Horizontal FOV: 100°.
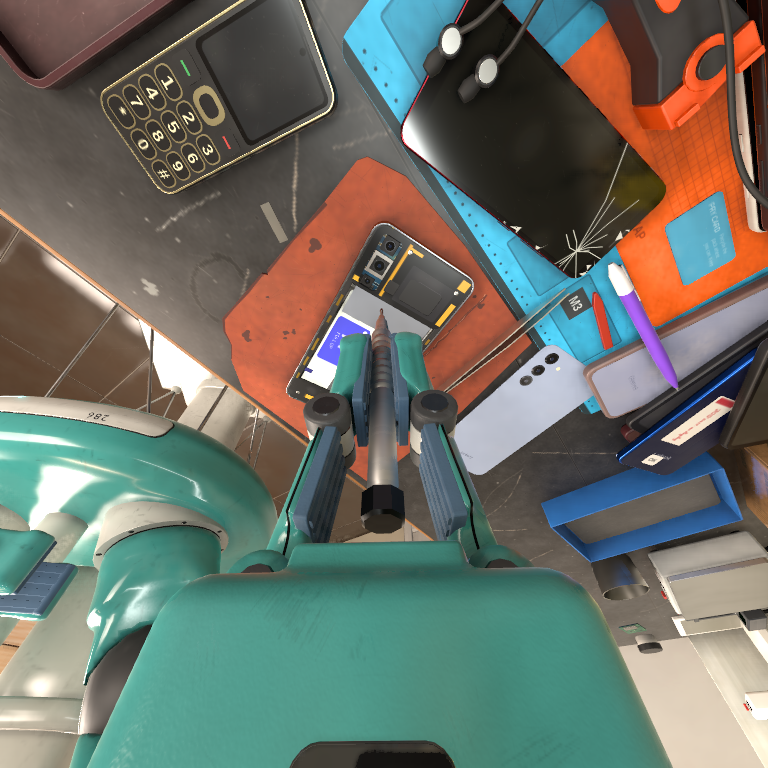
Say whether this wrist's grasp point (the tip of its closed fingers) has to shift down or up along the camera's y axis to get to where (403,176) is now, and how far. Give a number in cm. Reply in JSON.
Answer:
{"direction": "up", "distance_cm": 11.5}

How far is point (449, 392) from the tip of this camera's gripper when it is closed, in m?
0.16

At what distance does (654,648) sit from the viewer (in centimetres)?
72.6

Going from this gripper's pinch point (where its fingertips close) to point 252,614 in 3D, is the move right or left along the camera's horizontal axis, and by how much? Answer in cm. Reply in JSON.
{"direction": "left", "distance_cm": 1.9}

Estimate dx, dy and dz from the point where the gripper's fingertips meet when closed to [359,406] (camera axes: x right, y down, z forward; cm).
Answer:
(-0.7, 1.1, -2.8)

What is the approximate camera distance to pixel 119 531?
1.297 feet

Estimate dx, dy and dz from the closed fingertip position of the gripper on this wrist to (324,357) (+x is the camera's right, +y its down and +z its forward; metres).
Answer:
(-0.046, -0.017, 0.120)

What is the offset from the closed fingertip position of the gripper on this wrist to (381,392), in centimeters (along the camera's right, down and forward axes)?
(0.0, 0.7, -1.7)

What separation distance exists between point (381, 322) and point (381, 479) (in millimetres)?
95

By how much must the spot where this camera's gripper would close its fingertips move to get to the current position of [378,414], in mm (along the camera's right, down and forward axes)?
(-1, 14, -26)

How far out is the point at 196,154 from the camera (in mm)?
171

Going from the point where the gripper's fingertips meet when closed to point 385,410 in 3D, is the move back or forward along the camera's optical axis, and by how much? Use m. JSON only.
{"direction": "back", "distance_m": 0.024}

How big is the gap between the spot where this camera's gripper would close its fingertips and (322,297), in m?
0.12

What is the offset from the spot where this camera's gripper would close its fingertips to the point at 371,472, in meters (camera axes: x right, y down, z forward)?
(-0.003, 0.029, -0.043)

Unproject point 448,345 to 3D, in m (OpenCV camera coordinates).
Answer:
(0.051, -0.031, 0.257)

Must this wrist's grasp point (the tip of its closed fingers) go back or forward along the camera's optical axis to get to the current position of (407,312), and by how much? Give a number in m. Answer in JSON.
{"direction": "forward", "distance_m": 0.093}

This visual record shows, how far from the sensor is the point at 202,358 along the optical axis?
0.881 feet

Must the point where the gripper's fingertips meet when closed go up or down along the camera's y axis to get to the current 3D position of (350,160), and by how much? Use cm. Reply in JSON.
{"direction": "up", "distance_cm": 12.3}
